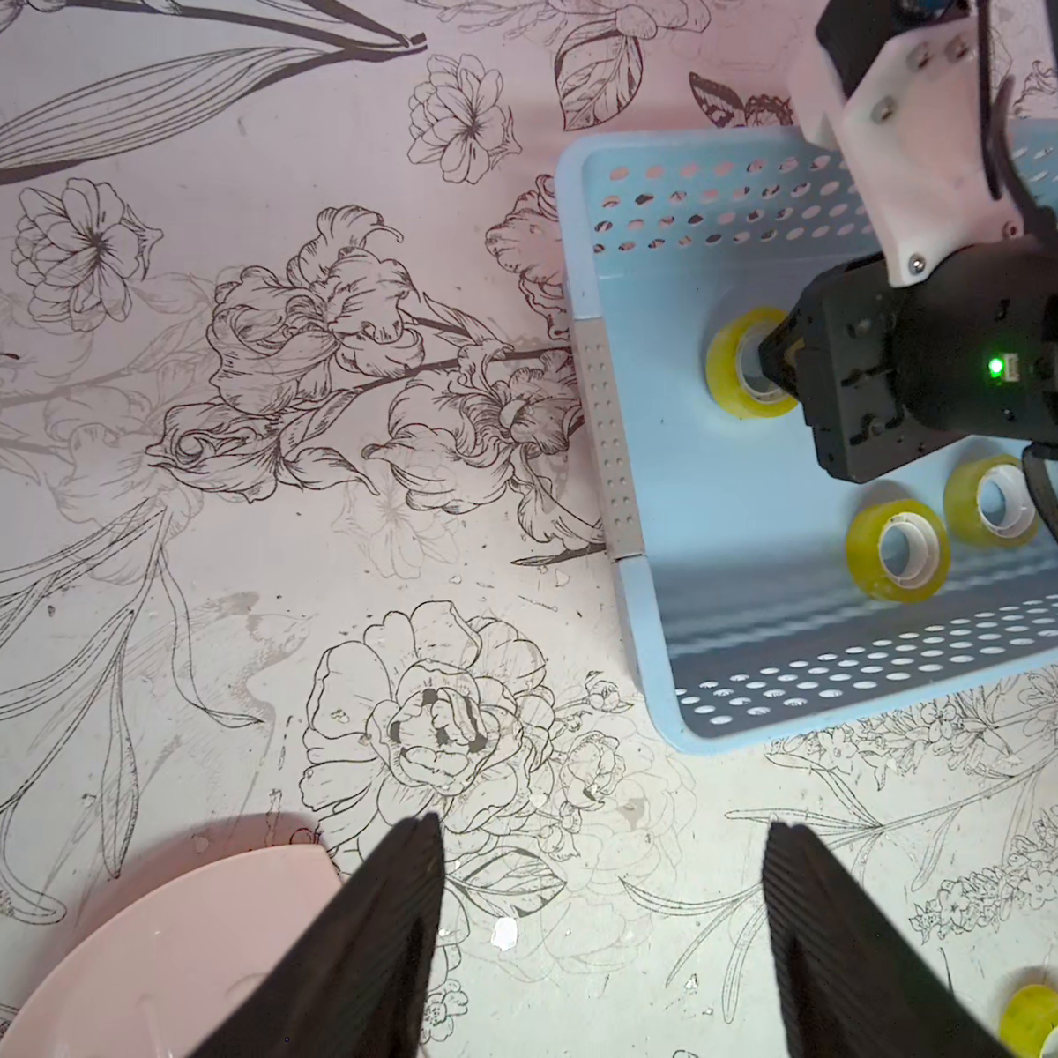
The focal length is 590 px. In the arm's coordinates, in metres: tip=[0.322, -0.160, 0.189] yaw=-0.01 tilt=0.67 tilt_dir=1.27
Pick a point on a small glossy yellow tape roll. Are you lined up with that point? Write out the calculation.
Small glossy yellow tape roll: at (1044, 1026)
Spot straight below the gripper: (520, 709)
Offset right in the picture: about 0.247 m
Offset up in the picture: about -0.142 m
Picture right, in the arm's axes = (cos(yaw), sin(yaw)) = (cos(-0.01), sin(-0.01)) = (1.000, -0.010)
Picture up, in the arm's axes = (-sin(yaw), cos(yaw)) = (0.010, 1.000)
Move = offset right * picture right + offset up * picture up = 0.247 * (1.000, -0.010) + (-0.142) * (0.010, 1.000) = (0.246, -0.144) m
Goal = tip + move = (0.322, -0.160) + (0.246, -0.144) = (0.568, -0.304) m
Distance to move = sqrt(0.246^2 + (-0.144)^2) = 0.285 m
Lined up (within 0.02 m)? 0.285 >= 0.02, so no
